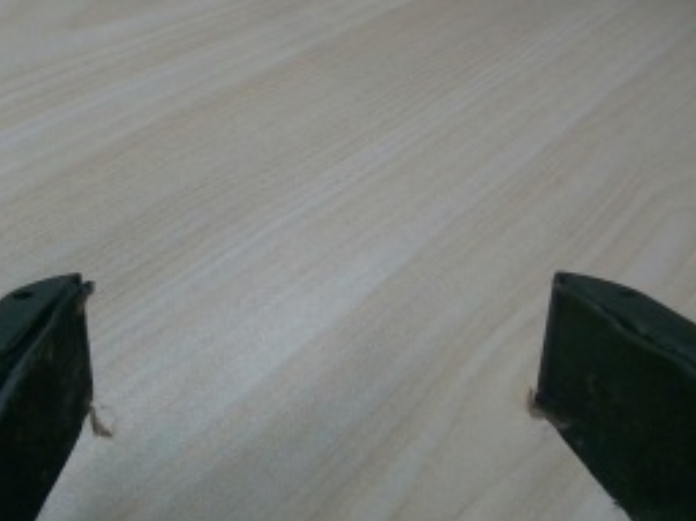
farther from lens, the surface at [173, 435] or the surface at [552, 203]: The surface at [552, 203]
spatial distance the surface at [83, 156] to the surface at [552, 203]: 6 inches
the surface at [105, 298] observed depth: 5 inches
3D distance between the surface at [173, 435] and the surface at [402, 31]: 7 inches
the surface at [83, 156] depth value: 6 inches
